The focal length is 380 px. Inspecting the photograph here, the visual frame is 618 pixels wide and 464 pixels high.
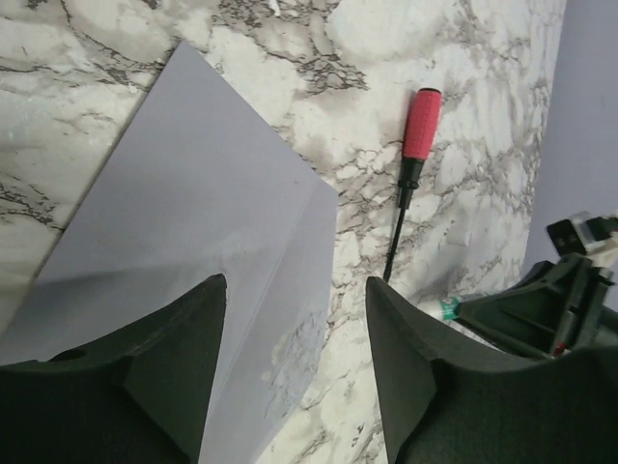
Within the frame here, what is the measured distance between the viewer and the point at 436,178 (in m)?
0.371

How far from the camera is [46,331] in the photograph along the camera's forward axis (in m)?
0.142

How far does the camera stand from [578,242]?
1.208ft

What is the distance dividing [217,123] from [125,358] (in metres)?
0.136

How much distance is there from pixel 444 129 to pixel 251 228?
248mm

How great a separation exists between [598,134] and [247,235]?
709 millimetres

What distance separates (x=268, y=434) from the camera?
24.7 cm

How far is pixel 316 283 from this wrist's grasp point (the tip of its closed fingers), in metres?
0.110

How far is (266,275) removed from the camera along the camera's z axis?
222mm

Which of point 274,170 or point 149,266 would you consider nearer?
point 149,266

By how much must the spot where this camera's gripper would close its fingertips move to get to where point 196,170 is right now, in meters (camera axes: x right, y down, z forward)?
(-0.048, -0.050, 0.029)

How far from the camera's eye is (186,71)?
0.544 feet

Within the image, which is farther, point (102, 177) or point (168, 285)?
point (168, 285)

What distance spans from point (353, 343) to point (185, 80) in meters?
0.227

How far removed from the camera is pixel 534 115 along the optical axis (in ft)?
1.981

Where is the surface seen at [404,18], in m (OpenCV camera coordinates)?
(0.070, -0.166, 0.286)

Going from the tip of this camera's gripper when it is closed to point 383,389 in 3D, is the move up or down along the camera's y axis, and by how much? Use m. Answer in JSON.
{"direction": "down", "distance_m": 0.026}

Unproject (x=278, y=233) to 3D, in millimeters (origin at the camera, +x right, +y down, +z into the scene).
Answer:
(-20, -2, 224)

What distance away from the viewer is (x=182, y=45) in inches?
6.40

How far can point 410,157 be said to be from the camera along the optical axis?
1.004 ft

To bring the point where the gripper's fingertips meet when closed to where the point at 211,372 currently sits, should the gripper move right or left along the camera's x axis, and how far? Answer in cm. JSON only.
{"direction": "left", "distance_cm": 2.7}

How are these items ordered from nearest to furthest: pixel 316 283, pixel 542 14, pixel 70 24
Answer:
pixel 70 24 < pixel 316 283 < pixel 542 14

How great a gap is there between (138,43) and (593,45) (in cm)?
78.3

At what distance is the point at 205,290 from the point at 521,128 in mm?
586

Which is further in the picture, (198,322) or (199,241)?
(199,241)

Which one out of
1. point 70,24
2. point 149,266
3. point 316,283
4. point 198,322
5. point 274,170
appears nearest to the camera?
point 198,322

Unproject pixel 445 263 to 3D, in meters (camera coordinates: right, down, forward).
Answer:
(0.149, 0.030, 0.423)
